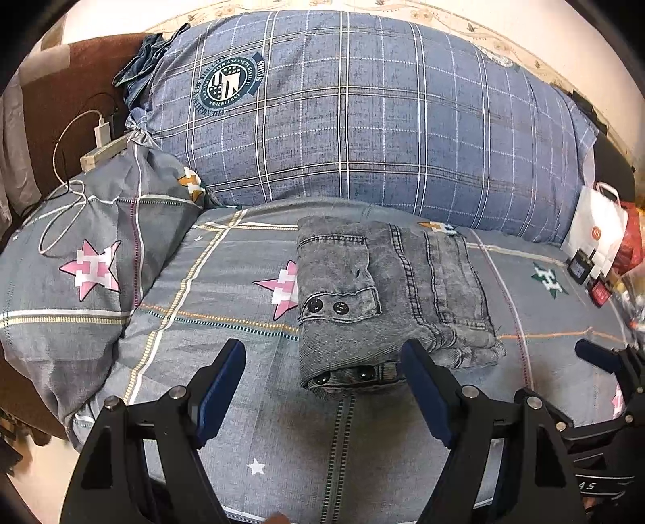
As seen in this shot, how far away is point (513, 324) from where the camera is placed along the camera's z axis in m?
0.245

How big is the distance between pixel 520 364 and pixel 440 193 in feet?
1.155

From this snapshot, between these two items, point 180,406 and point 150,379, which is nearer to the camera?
point 180,406

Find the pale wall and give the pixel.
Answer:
(524, 24)

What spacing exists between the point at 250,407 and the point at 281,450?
0.157ft

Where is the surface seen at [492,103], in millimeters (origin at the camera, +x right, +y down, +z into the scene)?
(358, -360, 328)

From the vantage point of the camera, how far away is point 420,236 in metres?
0.294

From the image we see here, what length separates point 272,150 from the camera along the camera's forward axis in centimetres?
40.8

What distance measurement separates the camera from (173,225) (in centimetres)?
35.1

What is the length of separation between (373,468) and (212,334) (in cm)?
20.8

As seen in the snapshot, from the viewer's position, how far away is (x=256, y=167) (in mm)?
422

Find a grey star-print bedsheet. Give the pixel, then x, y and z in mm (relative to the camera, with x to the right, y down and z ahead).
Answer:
(226, 322), at (-104, 51, 257)

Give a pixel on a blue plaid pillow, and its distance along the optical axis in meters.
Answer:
(363, 120), 0.379 meters

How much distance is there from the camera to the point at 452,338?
0.605 feet

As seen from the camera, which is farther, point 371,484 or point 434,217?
point 434,217

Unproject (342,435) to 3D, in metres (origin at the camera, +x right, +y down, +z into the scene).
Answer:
(0.018, 0.138, 0.183)

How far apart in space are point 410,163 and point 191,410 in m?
0.477

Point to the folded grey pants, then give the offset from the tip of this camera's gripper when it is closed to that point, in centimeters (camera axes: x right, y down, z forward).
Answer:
(386,298), offset (6.0, -1.5, 9.1)

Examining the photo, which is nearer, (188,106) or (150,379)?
(150,379)

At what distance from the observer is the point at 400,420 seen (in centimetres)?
19.1

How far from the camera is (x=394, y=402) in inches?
7.91
